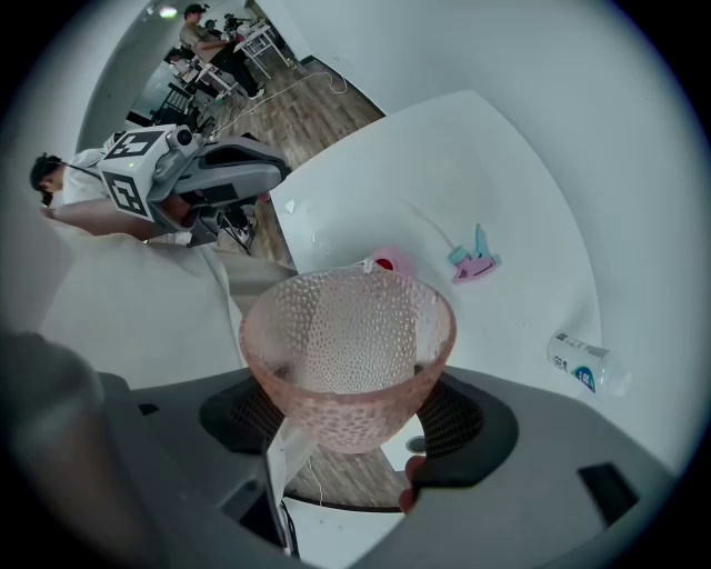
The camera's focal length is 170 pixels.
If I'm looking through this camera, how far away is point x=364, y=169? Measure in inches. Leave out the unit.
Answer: 12.4
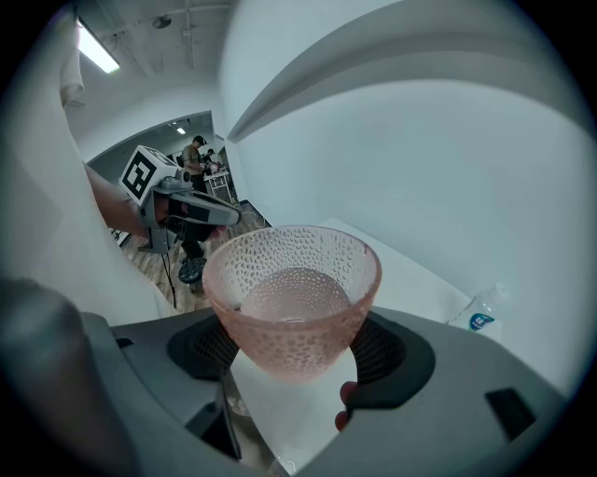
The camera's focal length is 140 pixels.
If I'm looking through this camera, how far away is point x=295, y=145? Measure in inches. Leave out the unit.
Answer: 32.7
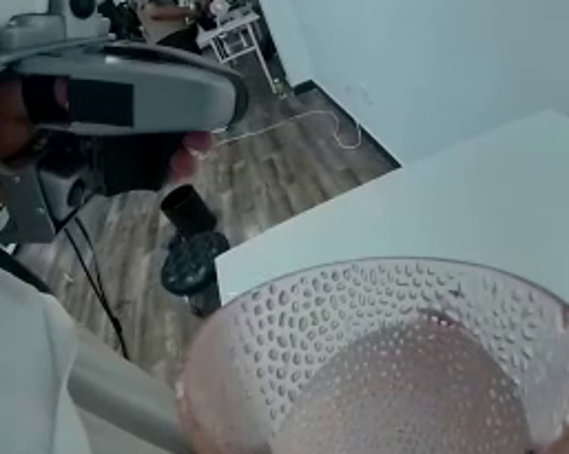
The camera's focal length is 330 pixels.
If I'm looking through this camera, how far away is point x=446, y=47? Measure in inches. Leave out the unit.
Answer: 31.9
